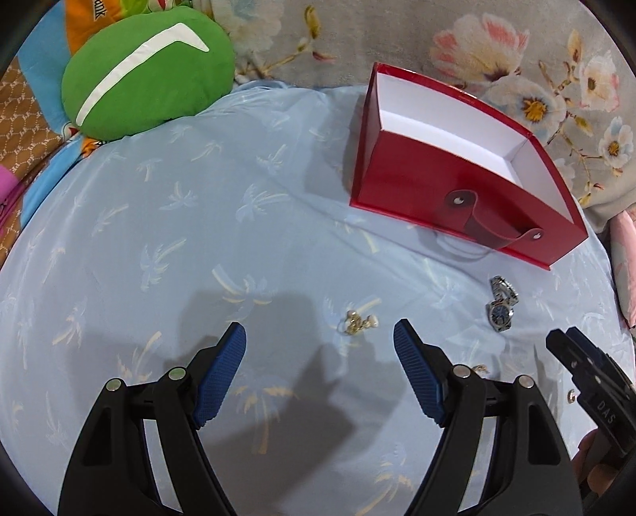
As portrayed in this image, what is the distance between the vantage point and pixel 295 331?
0.158 meters

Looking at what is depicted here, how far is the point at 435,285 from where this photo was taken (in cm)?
19.6

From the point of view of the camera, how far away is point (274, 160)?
0.269 m

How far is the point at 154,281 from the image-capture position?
6.28 inches

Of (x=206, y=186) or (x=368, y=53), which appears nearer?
(x=206, y=186)

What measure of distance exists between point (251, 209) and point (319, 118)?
21.2 centimetres

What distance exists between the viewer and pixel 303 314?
166 millimetres

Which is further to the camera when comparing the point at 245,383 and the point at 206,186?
the point at 206,186

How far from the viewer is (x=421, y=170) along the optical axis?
18.8 cm

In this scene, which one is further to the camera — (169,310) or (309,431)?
(169,310)

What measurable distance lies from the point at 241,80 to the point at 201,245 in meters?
0.443

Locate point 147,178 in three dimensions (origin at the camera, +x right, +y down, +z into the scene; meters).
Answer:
(-0.202, -0.094, 0.227)

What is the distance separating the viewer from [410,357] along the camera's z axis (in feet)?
0.298

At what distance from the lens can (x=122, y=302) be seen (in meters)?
0.143

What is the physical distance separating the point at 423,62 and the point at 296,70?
0.814ft

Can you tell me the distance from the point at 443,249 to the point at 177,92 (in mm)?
478

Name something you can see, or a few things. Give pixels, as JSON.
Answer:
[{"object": "small stud", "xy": [571, 395]}]

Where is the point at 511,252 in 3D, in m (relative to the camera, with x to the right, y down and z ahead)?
(0.249, -0.007, 0.242)
